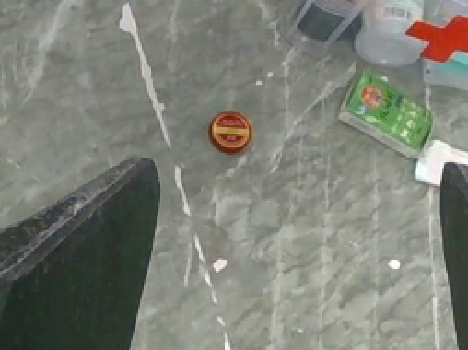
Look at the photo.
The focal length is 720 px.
Looking at the green packet @ (378, 111), how wide is it in centimeters? Return JSON.
=> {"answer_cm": 3.7}
Next: overall length of the green packet @ (378, 111). Answer in centimeters. Return JSON.
=> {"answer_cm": 6.0}
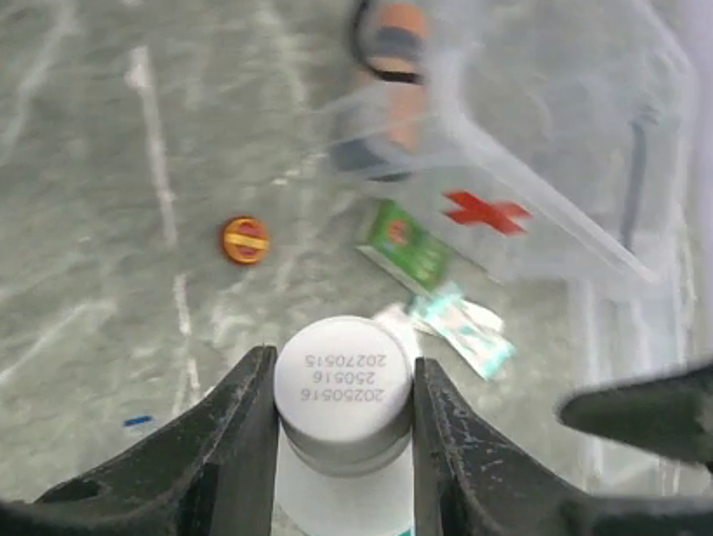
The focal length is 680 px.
Looking at the green box @ (399, 244), how wide is it in centimeters? Return JSON.
=> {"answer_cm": 3.6}
